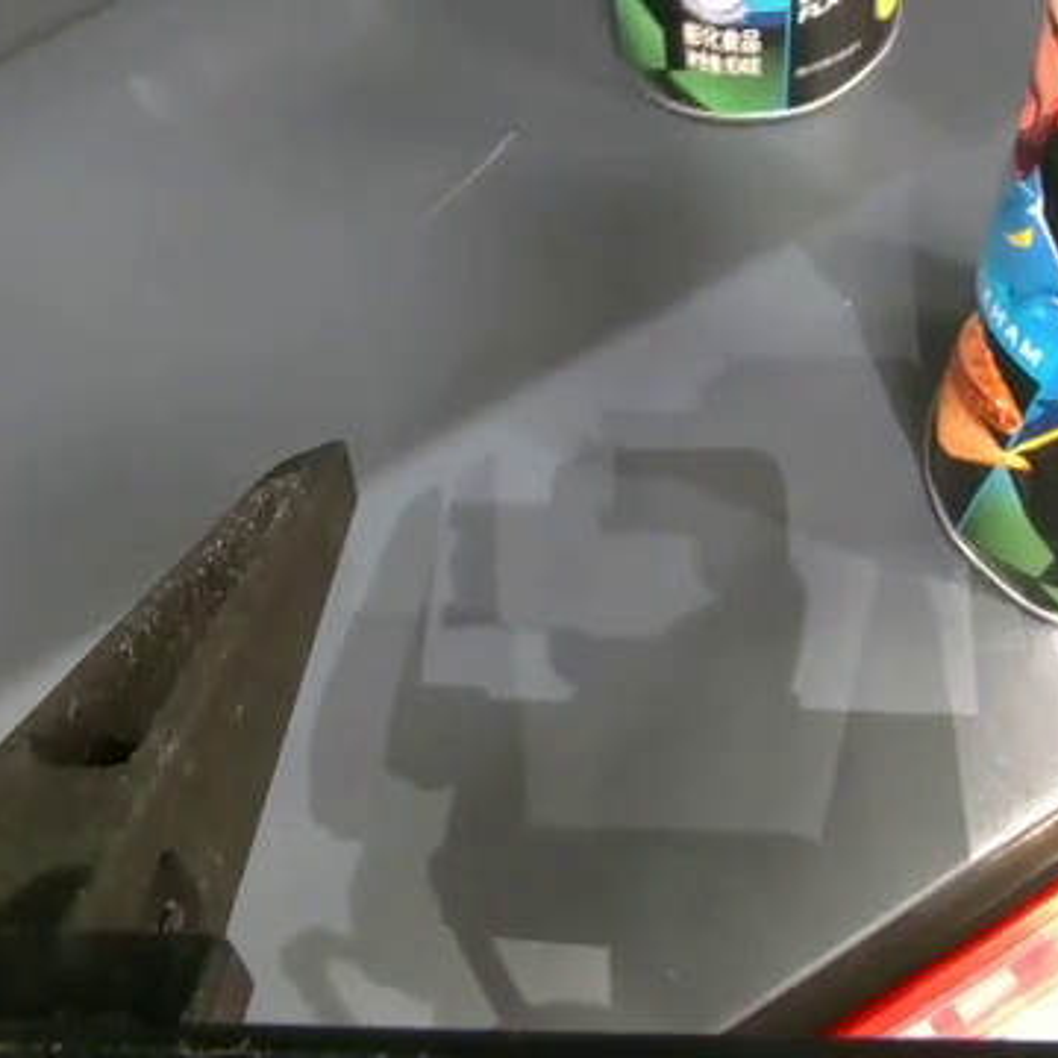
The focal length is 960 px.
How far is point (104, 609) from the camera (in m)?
0.195
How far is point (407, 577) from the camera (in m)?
0.191
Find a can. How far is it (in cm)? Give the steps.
Pixel: (745, 60)
Opposite edges: (627, 60), (880, 60)
Apparent size = 880 - 627 = 253 px
Real size ~ 5.9 cm
Distance from the camera = focal length * real size / apparent size = 960 * 5.9 / 253 = 22.4 cm
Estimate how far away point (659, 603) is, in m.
0.184
